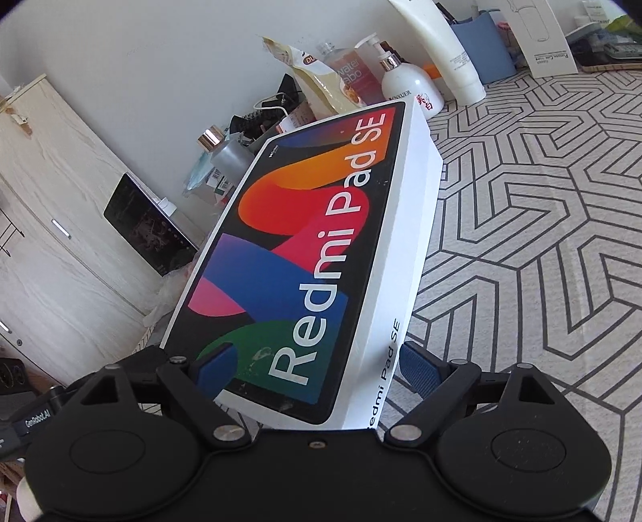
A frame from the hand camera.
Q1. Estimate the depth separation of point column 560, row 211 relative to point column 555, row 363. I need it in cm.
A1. Roughly 4.1 cm.

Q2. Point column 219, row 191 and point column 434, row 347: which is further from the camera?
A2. Point column 219, row 191.

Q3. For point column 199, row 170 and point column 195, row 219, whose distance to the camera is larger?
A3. Point column 195, row 219.

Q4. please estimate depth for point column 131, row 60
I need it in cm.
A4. Roughly 53.0 cm.

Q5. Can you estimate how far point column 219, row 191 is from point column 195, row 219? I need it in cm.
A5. Roughly 56.3 cm.

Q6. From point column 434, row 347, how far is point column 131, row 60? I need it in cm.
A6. Roughly 93.6 cm.

